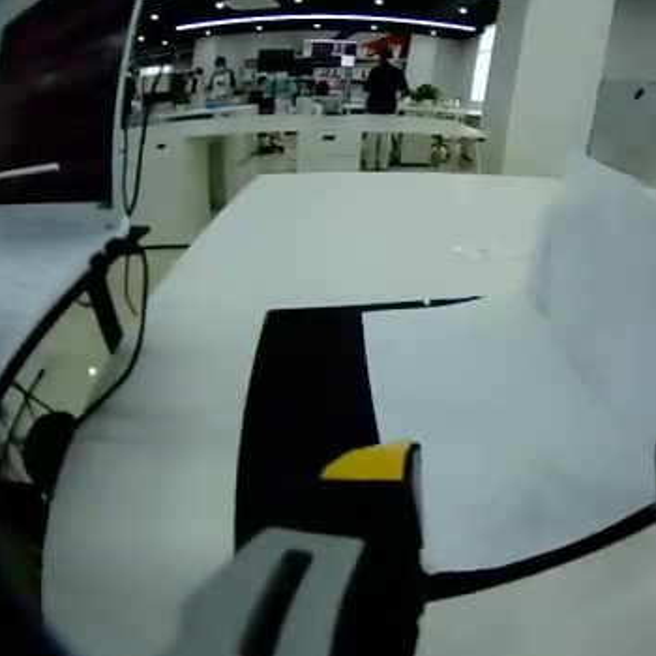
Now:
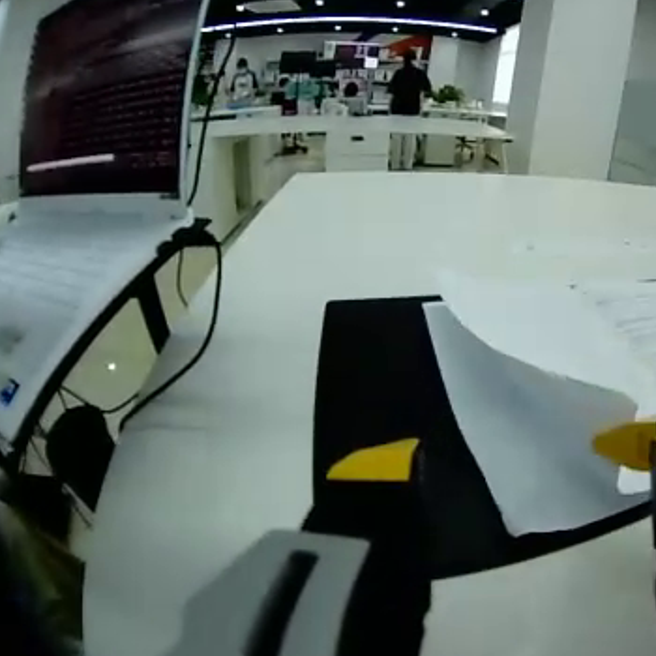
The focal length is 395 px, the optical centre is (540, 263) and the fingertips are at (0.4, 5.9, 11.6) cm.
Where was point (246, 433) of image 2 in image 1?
[182, 448]
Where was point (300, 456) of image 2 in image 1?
[228, 474]
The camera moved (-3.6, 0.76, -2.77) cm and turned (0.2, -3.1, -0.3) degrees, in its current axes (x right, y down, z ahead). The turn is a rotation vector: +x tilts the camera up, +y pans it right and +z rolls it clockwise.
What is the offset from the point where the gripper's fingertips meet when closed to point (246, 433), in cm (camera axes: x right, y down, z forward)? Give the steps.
Same point in image 1: (182, 448)
Lens distortion: too large to triangulate
Estimated depth: about 21.3 cm
Right of the camera: about -21.9 cm
Down from the camera: about 12.7 cm
From the fingertips = (right, down, depth) - fingertips = (-21.9, 12.7, 21.3) - (0.4, 5.9, 11.6) = (-22.3, 6.8, 9.7) cm
If I closed now, would that point be between the fingertips? no
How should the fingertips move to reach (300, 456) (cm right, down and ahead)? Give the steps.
Same point in image 1: (228, 474)
Lens distortion: too large to triangulate
Estimated depth: about 21.4 cm
Right of the camera: about -16.7 cm
Down from the camera: about 13.4 cm
From the fingertips = (right, down, depth) - fingertips = (-16.7, 13.4, 21.4) - (0.4, 5.9, 11.6) = (-17.1, 7.5, 9.8) cm
If I closed now, would that point be between the fingertips? no
